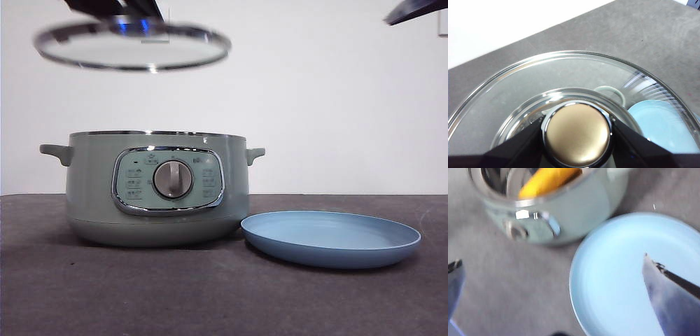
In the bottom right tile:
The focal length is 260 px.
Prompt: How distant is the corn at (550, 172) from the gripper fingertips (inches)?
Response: About 11.8 inches straight-line.

